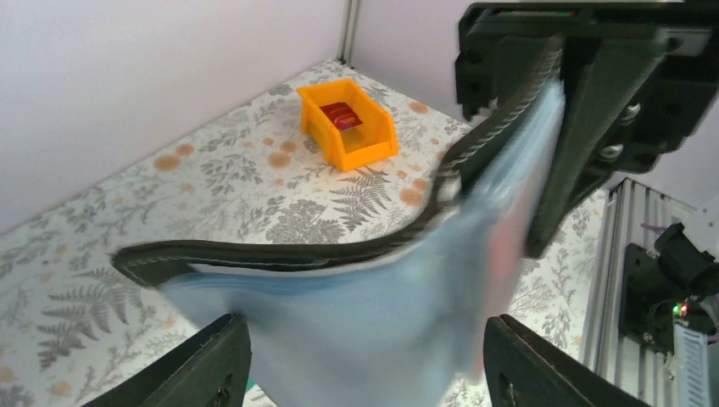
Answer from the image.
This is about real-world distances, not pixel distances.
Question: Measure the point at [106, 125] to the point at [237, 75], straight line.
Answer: Looks like 250 millimetres.

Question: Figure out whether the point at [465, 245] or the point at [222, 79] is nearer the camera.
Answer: Looks like the point at [465, 245].

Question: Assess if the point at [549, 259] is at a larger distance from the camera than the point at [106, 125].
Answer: Yes.

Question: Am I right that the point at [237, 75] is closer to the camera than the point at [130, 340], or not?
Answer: No.

